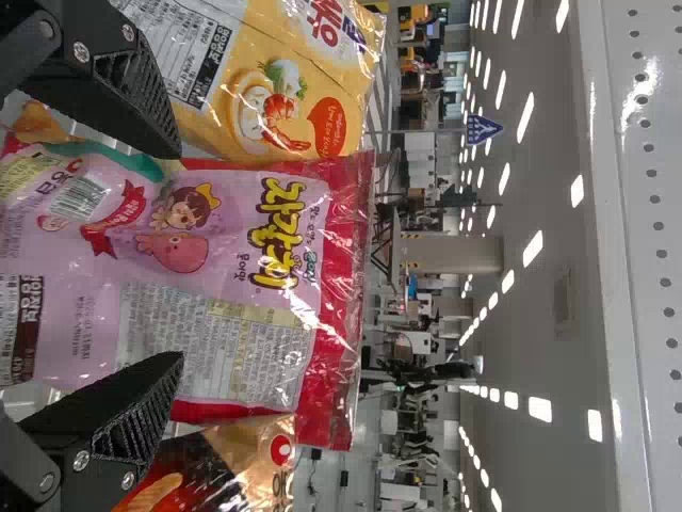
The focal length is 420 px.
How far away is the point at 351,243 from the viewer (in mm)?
245

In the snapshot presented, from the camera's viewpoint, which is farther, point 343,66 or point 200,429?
point 343,66

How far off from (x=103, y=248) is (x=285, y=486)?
0.151m

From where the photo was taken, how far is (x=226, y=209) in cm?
23.0

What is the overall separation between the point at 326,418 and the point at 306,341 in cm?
4.5

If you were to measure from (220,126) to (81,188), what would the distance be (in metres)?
0.084

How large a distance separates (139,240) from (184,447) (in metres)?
0.105

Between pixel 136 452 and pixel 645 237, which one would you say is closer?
pixel 136 452

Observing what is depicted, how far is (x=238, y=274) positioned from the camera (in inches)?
8.51

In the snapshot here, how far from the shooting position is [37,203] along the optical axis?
20.7 cm

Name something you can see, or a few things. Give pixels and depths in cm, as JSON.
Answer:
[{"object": "barcode", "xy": [78, 198], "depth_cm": 21.6}, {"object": "yellow bag", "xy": [229, 101], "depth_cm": 25.4}, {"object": "black-and-orange bag", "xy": [229, 469], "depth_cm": 20.3}, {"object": "Jagalchi snack", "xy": [229, 257], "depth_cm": 21.6}]

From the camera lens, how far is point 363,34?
325 mm

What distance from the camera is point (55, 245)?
201mm

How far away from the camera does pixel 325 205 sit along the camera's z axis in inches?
9.55

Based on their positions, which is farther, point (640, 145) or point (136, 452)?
point (640, 145)

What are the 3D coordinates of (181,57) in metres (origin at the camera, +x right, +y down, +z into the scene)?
(-0.094, -0.113, 0.239)

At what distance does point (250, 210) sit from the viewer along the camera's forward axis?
231mm

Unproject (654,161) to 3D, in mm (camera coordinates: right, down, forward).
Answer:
(181, -54, 243)
